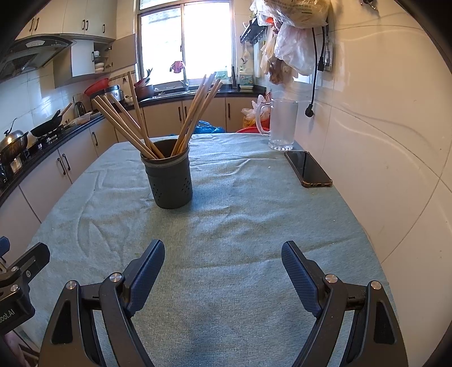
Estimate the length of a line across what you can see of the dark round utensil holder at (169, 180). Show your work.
Real span ≈ 7.1 cm
Edge pixels: (147, 175), (190, 172)
Span in the image = sqrt((190 - 147)^2 + (175 - 172)^2) = 43 px
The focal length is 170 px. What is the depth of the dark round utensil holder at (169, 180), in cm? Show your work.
Distance from the camera = focal length * real span / span in the image = 170 * 7.1 / 43 = 28.1 cm
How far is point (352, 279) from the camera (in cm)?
17.1
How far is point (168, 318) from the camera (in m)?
0.152
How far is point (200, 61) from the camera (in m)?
1.535
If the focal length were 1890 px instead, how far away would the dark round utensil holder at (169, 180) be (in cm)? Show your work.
Distance from the camera = focal length * real span / span in the image = 1890 * 7.1 / 43 = 312.1 cm
